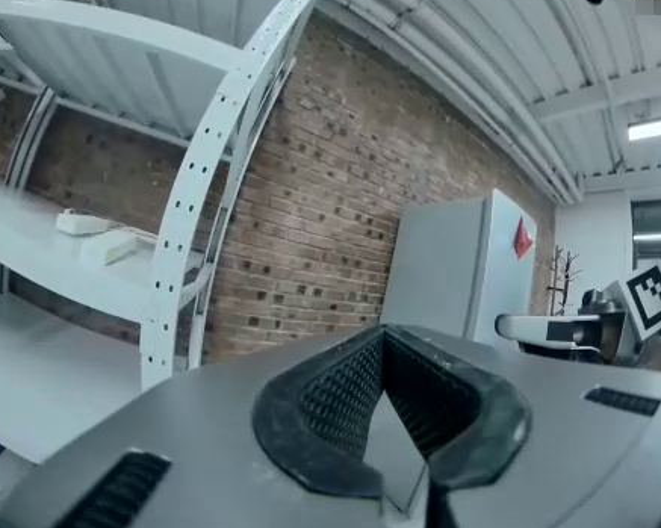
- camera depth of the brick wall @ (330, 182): 43 in
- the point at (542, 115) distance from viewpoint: 48 in
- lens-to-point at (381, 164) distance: 47 in
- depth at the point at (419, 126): 50 in
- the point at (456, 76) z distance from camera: 41 in
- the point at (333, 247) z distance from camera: 45 in
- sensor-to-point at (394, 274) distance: 46 in
